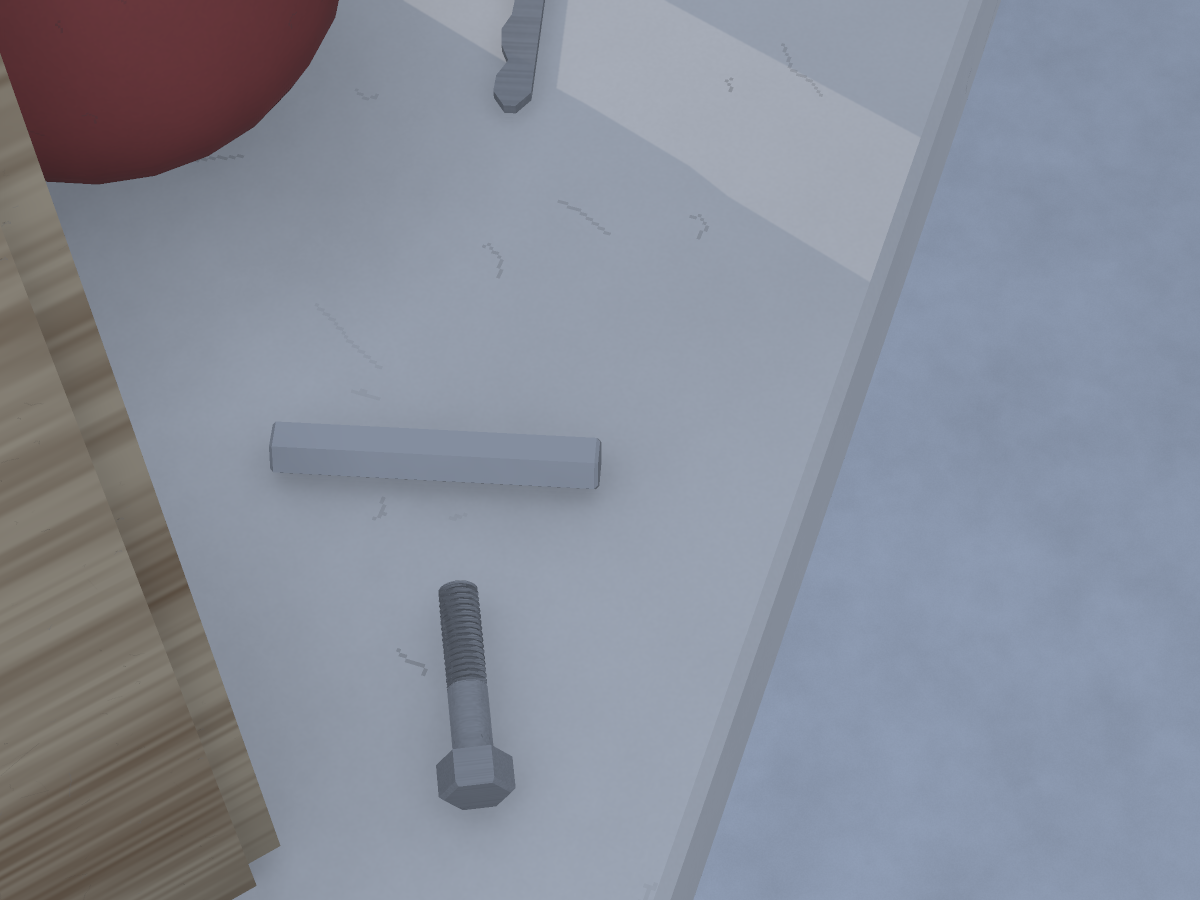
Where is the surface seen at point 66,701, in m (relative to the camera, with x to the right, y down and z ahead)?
(-0.060, 0.028, 0.283)

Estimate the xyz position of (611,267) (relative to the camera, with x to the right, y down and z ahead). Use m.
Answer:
(0.002, -0.029, 0.402)

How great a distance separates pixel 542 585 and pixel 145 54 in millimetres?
97

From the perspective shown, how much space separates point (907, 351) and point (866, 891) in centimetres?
34.5

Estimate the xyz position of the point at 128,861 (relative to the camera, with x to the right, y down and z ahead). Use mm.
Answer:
(-60, 53, 322)

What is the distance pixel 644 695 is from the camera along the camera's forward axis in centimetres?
36.2

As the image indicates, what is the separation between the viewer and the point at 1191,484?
1449 mm

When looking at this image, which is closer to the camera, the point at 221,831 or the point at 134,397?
the point at 221,831

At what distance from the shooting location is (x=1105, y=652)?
1.394 m

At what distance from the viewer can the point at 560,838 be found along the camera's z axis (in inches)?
13.81

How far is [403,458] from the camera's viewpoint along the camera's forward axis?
376 millimetres

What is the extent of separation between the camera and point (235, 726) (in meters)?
0.318

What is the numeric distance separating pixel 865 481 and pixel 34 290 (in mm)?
1242

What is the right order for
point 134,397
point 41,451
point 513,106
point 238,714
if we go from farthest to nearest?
1. point 513,106
2. point 134,397
3. point 238,714
4. point 41,451

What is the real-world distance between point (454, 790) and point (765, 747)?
1.036 meters

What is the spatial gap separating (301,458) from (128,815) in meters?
0.080

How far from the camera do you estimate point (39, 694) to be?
279 millimetres

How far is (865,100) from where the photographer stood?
1.371 feet

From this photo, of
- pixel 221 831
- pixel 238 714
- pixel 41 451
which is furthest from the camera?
pixel 238 714

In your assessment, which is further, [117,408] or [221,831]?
[221,831]

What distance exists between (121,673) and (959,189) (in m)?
1.322

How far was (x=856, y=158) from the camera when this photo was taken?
0.412 metres
